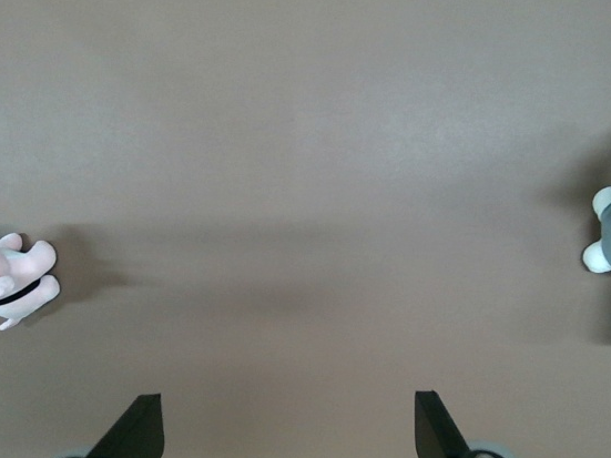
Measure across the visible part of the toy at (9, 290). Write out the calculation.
Real span ≈ 13.9 cm
Edges: (9, 234), (9, 327)
Span in the image = 327 − 234 = 93 px
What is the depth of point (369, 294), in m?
0.609
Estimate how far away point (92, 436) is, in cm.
69.3
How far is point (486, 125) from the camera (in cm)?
55.7
